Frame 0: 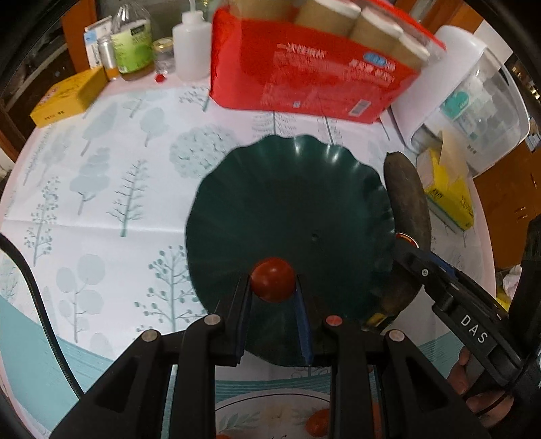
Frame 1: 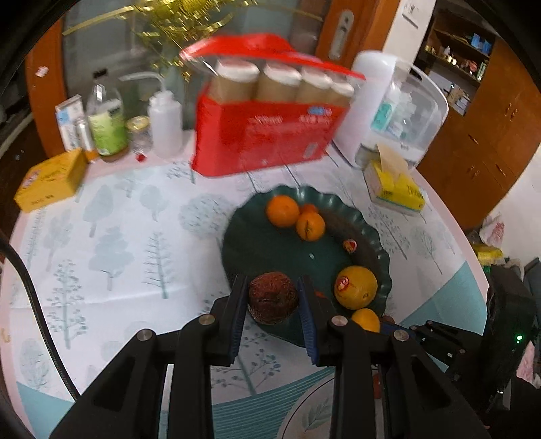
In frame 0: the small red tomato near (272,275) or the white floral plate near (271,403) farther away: white floral plate
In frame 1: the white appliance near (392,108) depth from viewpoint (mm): 389
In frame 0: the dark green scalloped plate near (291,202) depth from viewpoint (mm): 214
